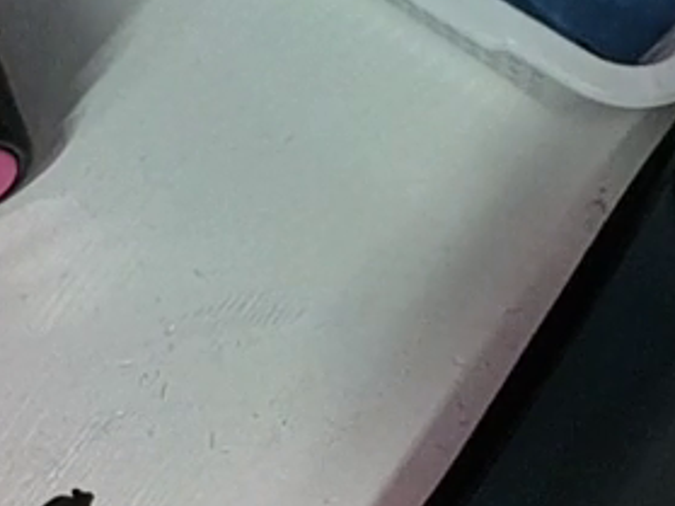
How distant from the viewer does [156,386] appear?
1.100ft

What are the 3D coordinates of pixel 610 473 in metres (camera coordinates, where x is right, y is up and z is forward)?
(0.102, -0.087, 0.302)

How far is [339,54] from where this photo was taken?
1.199 feet

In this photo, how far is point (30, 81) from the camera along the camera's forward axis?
14.69 inches

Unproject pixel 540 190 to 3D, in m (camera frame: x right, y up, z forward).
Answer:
(0.086, 0.026, 0.344)

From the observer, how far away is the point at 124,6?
37.9 centimetres

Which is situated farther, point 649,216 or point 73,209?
point 73,209

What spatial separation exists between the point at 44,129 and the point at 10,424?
132mm

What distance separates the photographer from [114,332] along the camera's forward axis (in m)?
0.341

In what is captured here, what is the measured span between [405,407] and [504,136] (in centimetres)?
12.3

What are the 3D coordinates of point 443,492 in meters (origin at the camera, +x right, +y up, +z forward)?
(0.026, -0.062, 0.208)

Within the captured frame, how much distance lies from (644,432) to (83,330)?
0.756 ft

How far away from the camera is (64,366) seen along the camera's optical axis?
339 mm

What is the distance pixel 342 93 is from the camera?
0.361 meters

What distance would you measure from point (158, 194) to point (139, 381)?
0.080 meters

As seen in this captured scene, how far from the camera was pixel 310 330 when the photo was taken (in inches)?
13.26

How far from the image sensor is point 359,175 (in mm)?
351

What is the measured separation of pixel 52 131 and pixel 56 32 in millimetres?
52

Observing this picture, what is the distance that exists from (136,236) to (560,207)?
180mm

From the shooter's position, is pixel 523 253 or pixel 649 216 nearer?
pixel 649 216

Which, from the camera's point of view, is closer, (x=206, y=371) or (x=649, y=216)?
(x=649, y=216)
